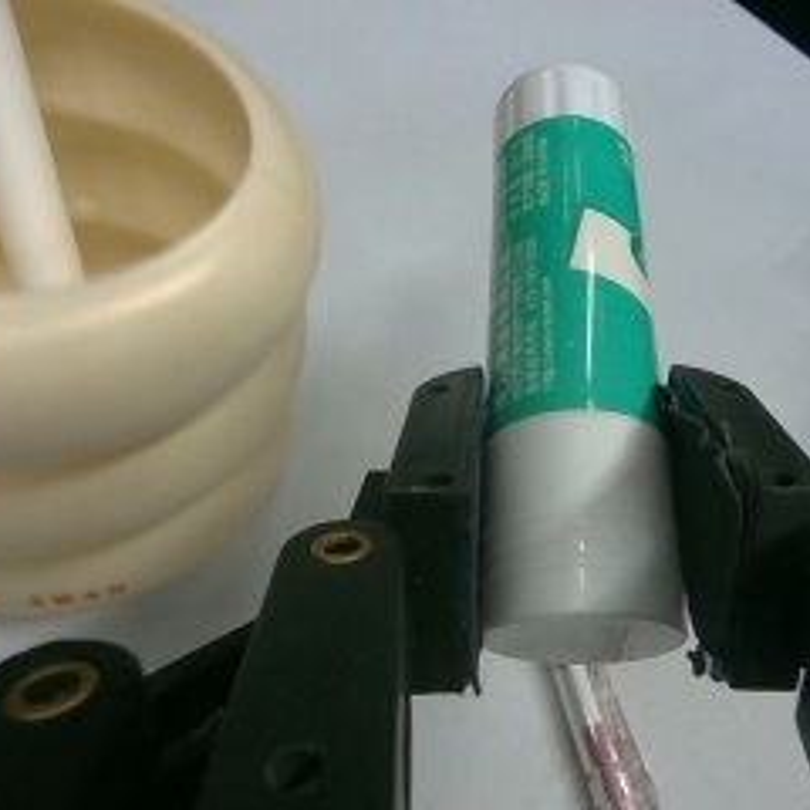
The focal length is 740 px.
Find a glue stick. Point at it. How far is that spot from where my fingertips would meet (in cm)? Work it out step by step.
Where the fingertips would meet: pixel (568, 455), depth ≈ 11.4 cm
Glue stick: pixel (578, 531), depth ≈ 8.3 cm
Ahead = object depth − fingertip depth = 8.3 − 11.4 = -3.1 cm
Right of the fingertips ≈ -0.1 cm
Down from the fingertips ≈ 0.7 cm
Distance = √(ahead² + right² + down²) = √((-3.1)² + (-0.1)² + 0.7²) = 3.2 cm
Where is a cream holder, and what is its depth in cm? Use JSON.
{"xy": [96, 396], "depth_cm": 10.4}
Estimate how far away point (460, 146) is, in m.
0.30
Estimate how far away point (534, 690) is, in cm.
19.0
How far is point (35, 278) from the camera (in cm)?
13.5
